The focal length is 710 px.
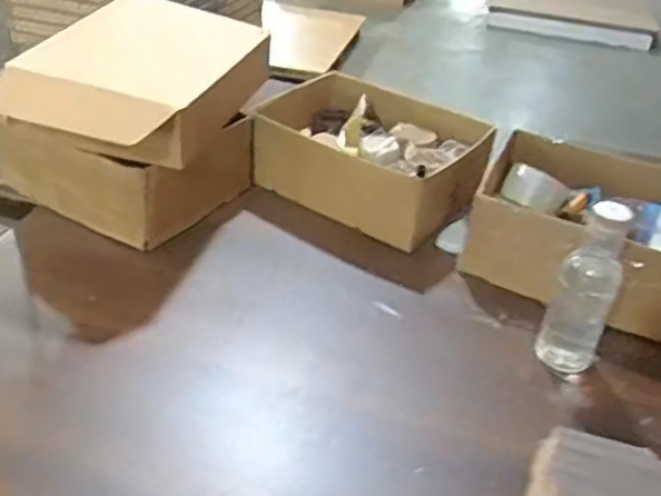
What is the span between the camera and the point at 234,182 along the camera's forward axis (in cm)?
106.2

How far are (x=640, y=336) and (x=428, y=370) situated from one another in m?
0.27

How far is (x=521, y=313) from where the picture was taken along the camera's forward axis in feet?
3.04

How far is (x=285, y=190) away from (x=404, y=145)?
19.6 centimetres

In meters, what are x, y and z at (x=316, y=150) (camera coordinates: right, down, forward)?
(-0.021, -0.142, 1.031)

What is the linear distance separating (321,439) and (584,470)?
26.2 centimetres

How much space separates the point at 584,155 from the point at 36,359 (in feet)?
2.65

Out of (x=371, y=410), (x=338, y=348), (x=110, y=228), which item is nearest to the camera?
(x=371, y=410)

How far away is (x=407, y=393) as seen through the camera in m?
0.80

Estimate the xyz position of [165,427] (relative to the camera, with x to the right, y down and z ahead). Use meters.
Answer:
(-0.165, 0.179, 0.720)

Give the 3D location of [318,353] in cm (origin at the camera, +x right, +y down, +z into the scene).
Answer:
(-1.4, 12.2, 84.4)

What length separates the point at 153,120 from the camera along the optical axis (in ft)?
2.81

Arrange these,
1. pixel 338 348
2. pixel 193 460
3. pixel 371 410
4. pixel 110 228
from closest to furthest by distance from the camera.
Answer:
pixel 193 460 → pixel 371 410 → pixel 338 348 → pixel 110 228

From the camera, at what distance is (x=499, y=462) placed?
2.445 feet

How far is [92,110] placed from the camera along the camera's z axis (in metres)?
0.87

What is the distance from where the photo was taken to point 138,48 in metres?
1.00

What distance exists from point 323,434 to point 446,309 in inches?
9.93

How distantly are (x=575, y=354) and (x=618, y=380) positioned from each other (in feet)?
0.18

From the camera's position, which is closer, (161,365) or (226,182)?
(161,365)

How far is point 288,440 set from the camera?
730 mm

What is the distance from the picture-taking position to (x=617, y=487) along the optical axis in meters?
0.56

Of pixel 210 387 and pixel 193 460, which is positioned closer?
pixel 193 460

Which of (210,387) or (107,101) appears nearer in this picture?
(210,387)
